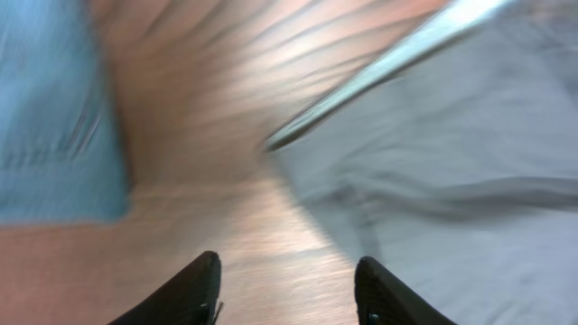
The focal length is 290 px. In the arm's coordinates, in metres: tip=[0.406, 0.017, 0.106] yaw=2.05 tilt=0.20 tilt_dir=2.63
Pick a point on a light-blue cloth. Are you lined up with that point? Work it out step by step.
Light-blue cloth: pixel (63, 177)
Spot straight below the gripper: (260, 156)
Gap right in the picture ≈ -0.109 m
Gap up in the picture ≈ 0.003 m
Picture right, in the arm's axes = (cos(yaw), sin(yaw)) = (cos(2.05), sin(2.05)) = (-0.461, 0.887)
Picture up, in the arm's axes = (-sin(yaw), cos(yaw)) = (-0.887, -0.461)
Move = gap right · picture right + gap up · picture up = -0.109 · (-0.461, 0.887) + 0.003 · (-0.887, -0.461) = (0.048, -0.098) m
New position = tip + move = (0.406, 0.017) + (0.048, -0.098) = (0.454, -0.081) m
Distance to move = √(0.048² + (-0.098)²) = 0.109 m
Lined up (within 0.02 m)? 0.109 ≥ 0.02, so no
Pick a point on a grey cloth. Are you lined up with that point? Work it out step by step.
Grey cloth: pixel (432, 174)
Spot straight below the gripper: (260, 156)
Gap right in the picture ≈ 0.134 m
Gap up in the picture ≈ -0.021 m
Picture right, in the arm's axes = (cos(yaw), sin(yaw)) = (cos(2.05), sin(2.05)) = (-0.461, 0.887)
Picture up, in the arm's axes = (-sin(yaw), cos(yaw)) = (-0.887, -0.461)
Move = gap right · picture right + gap up · picture up = 0.134 · (-0.461, 0.887) + (-0.021) · (-0.887, -0.461) = (-0.043, 0.129) m
New position = tip + move = (0.406, 0.017) + (-0.043, 0.129) = (0.363, 0.146) m
Distance to move = √((-0.043)² + 0.129²) = 0.136 m
Lined up (within 0.02 m)? 0.136 ≥ 0.02, so no
